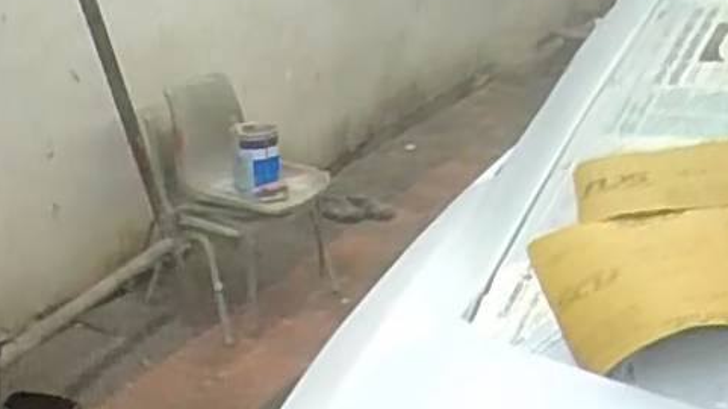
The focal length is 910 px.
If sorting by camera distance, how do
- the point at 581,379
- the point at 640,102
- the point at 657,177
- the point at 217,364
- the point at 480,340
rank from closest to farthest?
the point at 581,379, the point at 480,340, the point at 657,177, the point at 640,102, the point at 217,364

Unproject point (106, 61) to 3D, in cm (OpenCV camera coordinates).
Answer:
(-77.5, -43.1, 268.6)

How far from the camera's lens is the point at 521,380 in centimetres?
74.5

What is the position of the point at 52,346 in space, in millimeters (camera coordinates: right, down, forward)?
(-974, 443, 2739)

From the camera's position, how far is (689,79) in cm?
104.4

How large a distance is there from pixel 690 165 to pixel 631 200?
8.1 centimetres

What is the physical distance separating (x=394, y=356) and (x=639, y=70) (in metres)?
0.483

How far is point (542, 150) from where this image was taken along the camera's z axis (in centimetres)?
105.0

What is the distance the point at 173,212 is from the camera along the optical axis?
290.3 cm

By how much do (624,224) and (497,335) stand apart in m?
0.156

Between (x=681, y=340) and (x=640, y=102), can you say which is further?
(x=640, y=102)

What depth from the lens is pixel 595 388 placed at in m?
0.728

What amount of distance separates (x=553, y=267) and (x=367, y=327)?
0.616ft

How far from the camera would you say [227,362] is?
2.710m

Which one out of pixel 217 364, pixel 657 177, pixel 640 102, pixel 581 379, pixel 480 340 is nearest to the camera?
pixel 581 379

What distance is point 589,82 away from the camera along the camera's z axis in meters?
1.117

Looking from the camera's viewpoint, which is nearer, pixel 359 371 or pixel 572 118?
pixel 359 371

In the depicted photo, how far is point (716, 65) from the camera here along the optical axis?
3.440 ft

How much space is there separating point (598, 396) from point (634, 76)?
47.1 centimetres

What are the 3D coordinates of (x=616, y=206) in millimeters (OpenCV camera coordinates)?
(232, 3, 871)

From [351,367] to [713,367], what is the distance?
30.1 cm

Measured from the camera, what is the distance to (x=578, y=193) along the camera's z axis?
917mm
